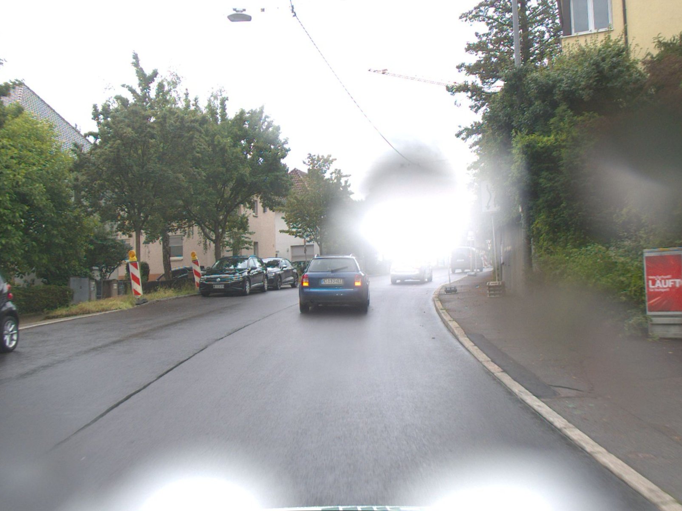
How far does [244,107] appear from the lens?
1270 inches

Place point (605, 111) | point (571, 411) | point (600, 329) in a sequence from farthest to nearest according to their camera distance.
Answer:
point (605, 111)
point (600, 329)
point (571, 411)

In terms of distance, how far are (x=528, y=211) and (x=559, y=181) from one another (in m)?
2.30

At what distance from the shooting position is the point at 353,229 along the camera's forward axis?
58.8 m

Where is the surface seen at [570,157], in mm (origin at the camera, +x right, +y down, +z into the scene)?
(4591, -1863, 13776)

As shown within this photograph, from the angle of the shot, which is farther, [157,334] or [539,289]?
[539,289]

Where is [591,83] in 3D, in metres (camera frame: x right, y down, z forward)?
(5.38, -3.52, 14.74)

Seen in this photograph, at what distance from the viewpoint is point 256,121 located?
1331 inches

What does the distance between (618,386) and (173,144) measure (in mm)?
19526

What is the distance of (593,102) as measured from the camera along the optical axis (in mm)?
15875

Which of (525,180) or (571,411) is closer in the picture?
(571,411)

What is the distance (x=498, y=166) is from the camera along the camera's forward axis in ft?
61.7

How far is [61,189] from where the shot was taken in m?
23.9

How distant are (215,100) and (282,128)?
584 cm

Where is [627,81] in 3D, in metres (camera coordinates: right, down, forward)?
(6.16, -3.57, 14.78)

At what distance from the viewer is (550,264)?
1468 centimetres

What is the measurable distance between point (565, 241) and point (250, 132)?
2049 centimetres

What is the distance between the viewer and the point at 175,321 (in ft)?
51.3

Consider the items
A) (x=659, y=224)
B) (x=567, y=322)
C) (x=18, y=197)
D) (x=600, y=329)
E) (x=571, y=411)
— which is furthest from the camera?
(x=18, y=197)

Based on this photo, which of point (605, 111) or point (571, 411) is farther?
point (605, 111)

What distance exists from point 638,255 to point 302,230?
38086 mm

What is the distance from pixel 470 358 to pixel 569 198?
5.78 m

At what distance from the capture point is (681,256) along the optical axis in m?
10.5
